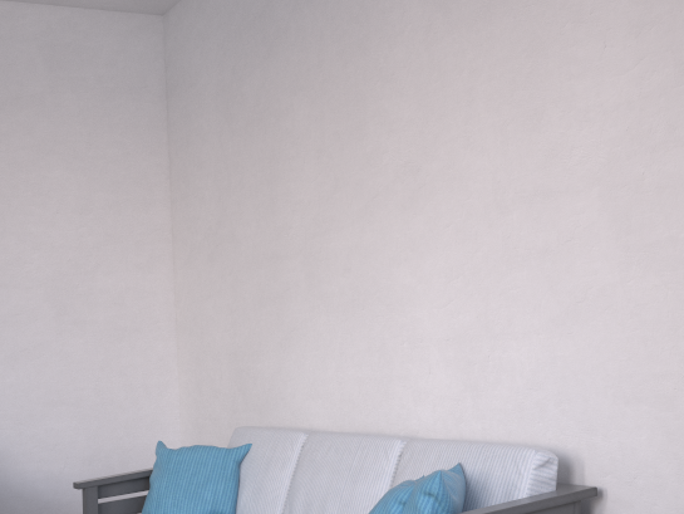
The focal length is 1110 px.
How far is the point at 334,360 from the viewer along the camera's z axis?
4.33 metres

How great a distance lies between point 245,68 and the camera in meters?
5.03

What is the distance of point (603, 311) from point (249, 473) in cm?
185

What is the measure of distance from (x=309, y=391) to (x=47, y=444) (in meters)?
1.63

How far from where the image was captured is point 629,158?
294cm

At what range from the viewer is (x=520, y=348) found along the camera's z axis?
11.0 ft

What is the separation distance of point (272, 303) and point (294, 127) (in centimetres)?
77

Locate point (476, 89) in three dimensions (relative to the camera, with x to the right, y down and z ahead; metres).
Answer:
(0.42, -0.53, 3.51)

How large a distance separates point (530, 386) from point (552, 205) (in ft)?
1.77

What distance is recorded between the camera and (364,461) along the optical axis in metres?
3.70

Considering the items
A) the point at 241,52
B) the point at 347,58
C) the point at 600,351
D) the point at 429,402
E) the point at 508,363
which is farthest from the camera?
the point at 241,52

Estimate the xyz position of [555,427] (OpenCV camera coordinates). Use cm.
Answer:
(61, 49, 322)

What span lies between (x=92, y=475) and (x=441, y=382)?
248cm

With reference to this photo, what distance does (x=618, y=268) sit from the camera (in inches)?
117

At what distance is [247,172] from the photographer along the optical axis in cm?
501

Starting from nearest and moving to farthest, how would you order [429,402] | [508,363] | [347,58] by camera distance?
[508,363], [429,402], [347,58]

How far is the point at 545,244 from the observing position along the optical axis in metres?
3.24

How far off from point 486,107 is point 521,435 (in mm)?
1006

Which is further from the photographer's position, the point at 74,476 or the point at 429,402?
the point at 74,476

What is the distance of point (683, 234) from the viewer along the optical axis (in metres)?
2.78

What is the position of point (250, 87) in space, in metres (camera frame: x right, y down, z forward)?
(-0.41, -0.76, 4.98)

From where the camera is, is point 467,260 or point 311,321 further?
point 311,321

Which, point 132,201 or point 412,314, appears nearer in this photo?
point 412,314
